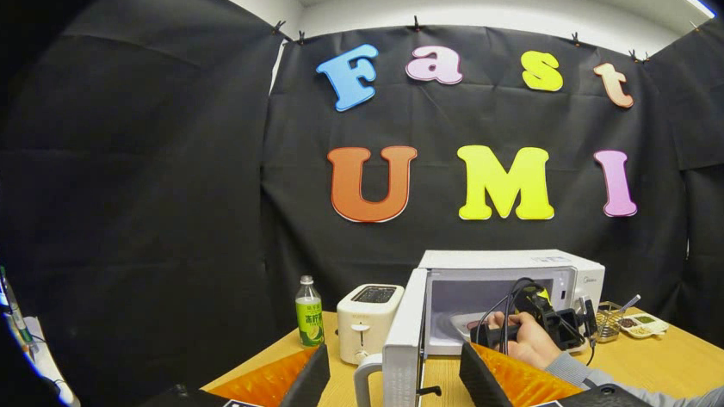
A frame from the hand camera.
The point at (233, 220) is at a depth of 861 millimeters.
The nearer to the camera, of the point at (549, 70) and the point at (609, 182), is the point at (609, 182).
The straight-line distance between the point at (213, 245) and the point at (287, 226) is 289 millimeters.
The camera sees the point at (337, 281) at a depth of 924 millimeters.
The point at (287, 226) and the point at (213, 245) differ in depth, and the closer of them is the point at (213, 245).
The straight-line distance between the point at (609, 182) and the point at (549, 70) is 580 millimeters.
